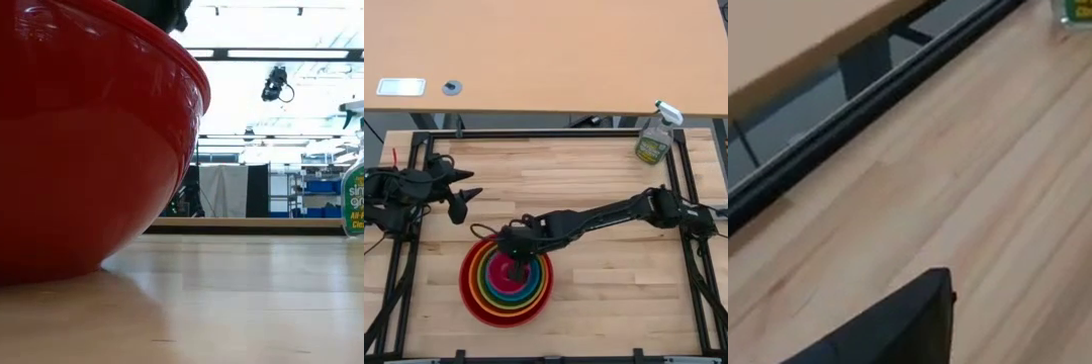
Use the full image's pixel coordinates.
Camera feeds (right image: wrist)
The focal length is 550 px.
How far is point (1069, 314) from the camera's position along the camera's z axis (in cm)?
40.0

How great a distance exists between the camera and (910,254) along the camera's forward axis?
1.492 feet

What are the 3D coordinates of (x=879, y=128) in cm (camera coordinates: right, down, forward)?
(-2.7, -5.3, 56.6)

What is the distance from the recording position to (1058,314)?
1.316ft

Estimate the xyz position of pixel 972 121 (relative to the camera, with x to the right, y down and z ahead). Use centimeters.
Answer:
(6.5, -6.2, 56.3)

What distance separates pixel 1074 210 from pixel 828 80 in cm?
31.4

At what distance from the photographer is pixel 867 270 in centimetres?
45.0

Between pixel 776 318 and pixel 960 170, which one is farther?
pixel 960 170

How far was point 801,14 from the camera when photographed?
25.38 inches

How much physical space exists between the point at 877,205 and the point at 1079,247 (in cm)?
17.8

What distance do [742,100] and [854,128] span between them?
0.338 ft

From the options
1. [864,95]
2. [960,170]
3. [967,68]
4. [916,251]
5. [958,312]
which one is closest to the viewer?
[958,312]

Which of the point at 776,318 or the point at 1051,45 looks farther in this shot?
the point at 1051,45

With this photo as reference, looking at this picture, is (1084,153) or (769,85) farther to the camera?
(769,85)

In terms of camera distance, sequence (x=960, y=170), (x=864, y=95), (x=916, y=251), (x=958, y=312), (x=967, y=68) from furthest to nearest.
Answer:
(x=967, y=68)
(x=864, y=95)
(x=960, y=170)
(x=916, y=251)
(x=958, y=312)

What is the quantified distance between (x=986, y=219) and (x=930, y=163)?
0.283 ft

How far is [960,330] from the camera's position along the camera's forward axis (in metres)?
0.403

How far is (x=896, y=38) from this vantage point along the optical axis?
2.281 ft

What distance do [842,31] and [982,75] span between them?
0.156 meters

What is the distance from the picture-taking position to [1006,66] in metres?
0.625

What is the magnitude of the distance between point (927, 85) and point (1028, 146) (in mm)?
141

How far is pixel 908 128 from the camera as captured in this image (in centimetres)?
56.3

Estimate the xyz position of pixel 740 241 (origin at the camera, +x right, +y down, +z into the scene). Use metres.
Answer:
(-0.131, 0.048, 0.482)
